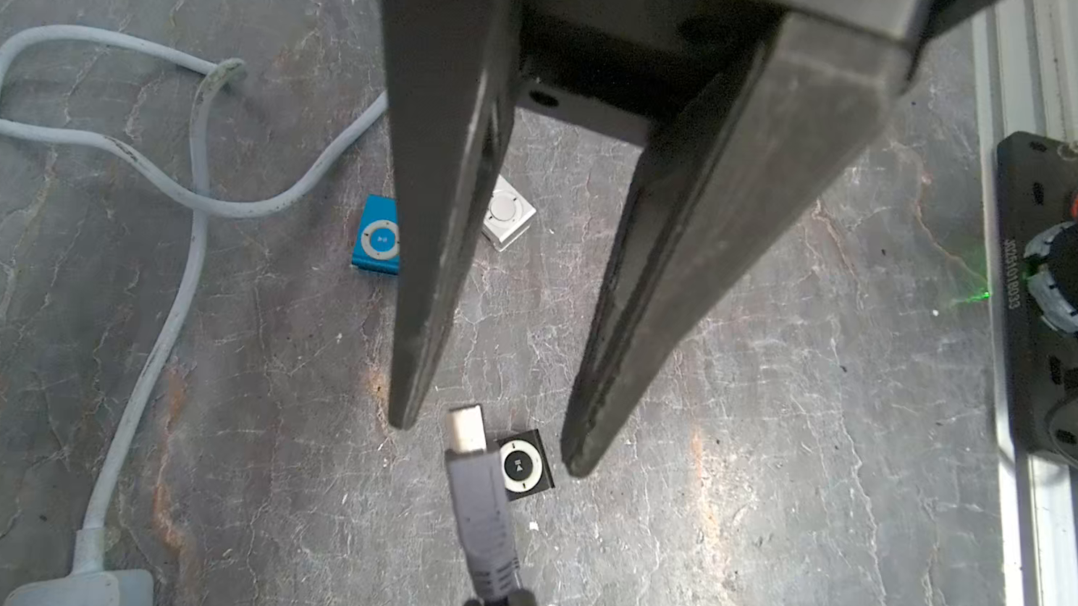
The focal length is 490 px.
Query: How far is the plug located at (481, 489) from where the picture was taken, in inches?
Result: 3.5 in
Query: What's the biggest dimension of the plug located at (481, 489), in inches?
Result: 1.4 in
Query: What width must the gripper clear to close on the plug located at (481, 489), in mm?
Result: 10 mm
